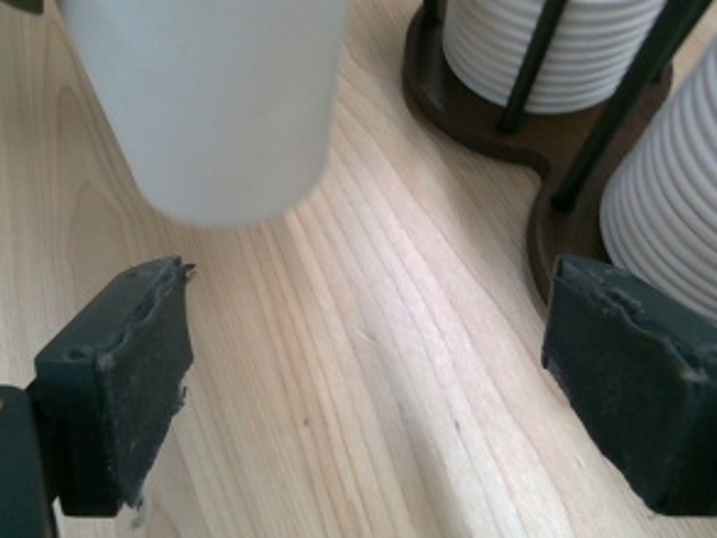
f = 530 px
Between the surface at 133,294 and the cup at 201,79, how far is it? Roughly is fine. -> 47 millimetres
Between the surface at 211,40 and the surface at 238,331, how far is it? Roughly is fine. -> 107 millimetres
Between the surface at 495,157 and the surface at 18,265, how far is it? Roughly is fine. -> 187 millimetres
Between the surface at 517,152 and the surface at 152,52, how far is it? Roughly is fine. -> 143 millimetres
how far away is the surface at 133,294 from the camera in this shot
Roughly is fine. -> 82 millimetres
Give me the range from the camera to the surface at 495,157. Roughly is fine. -> 208 millimetres
Looking at this photo, what's the depth of the cup at 201,79? Roughly is fine. -> 102 millimetres
